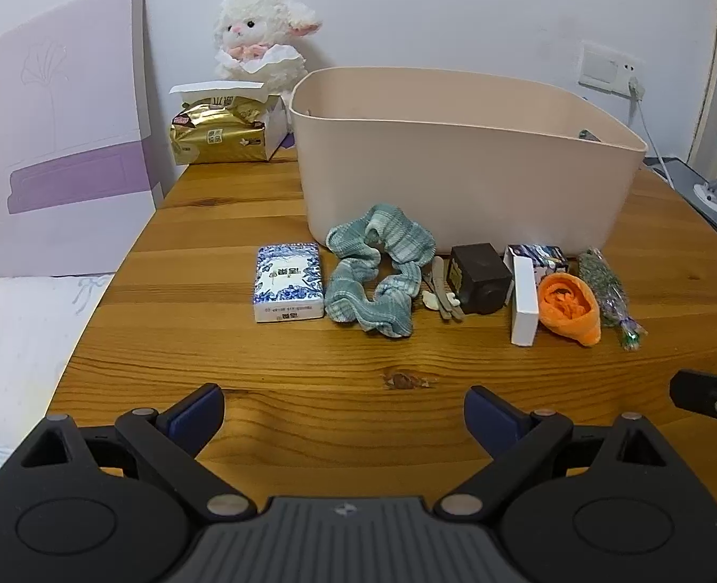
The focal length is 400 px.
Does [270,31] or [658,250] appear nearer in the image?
[658,250]

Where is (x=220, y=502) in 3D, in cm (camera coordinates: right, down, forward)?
(-2.4, 3.7, 5.9)

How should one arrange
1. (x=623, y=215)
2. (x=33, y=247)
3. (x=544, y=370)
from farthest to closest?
1. (x=33, y=247)
2. (x=623, y=215)
3. (x=544, y=370)

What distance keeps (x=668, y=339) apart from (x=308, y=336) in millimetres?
296

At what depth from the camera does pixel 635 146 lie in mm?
273

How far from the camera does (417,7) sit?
547mm

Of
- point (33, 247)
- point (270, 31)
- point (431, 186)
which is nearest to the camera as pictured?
point (431, 186)

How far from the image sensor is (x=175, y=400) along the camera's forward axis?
22.8 centimetres

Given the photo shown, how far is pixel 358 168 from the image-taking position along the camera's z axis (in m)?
0.268

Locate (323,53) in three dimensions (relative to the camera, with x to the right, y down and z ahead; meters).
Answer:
(-0.058, -0.411, 0.599)

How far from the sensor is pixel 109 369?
24.2cm

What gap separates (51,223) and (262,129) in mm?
547

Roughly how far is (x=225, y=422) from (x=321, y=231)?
6.60 inches

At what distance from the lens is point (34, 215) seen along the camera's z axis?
24.35 inches

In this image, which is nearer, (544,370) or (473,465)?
(473,465)

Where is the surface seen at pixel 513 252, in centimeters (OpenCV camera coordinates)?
(12.3, -3.1, 30.1)

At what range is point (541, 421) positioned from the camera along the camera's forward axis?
0.311 ft

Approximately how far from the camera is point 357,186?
0.917 feet

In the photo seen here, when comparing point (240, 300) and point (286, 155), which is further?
point (286, 155)

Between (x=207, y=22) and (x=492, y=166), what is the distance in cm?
58.7

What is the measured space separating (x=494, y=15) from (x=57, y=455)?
78.0 centimetres

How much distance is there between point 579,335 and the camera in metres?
0.250

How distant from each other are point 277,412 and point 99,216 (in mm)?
649
